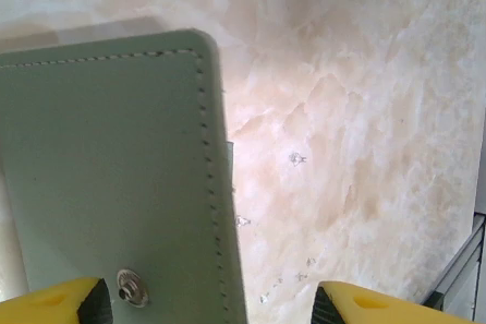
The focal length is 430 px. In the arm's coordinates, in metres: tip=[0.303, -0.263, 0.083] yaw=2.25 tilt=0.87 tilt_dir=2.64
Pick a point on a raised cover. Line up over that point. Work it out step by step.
Raised cover: pixel (107, 162)
Spot straight below the gripper: (56, 225)
Offset right in the image ~ -0.015 m, ignoring height (the point only appears right of the landing spot because of the viewpoint)
Offset up in the image ~ 0.030 m
Image right, in the arm's axes = (cos(yaw), sin(yaw)) = (cos(2.25), sin(2.25)) = (-0.628, 0.778)
Image up, in the arm's axes = (-sin(yaw), cos(yaw)) = (-0.778, -0.628)
Move = offset right * image right + offset up * image up = -0.015 * (-0.628, 0.778) + 0.030 * (-0.778, -0.628) = (-0.014, -0.031) m
New position = tip + move = (0.303, -0.263) + (-0.014, -0.031) = (0.289, -0.294) m
Length of the move = sqrt((-0.014)**2 + (-0.031)**2) = 0.034 m
Lined up to begin with (within 0.02 m)? 0.034 >= 0.02, so no
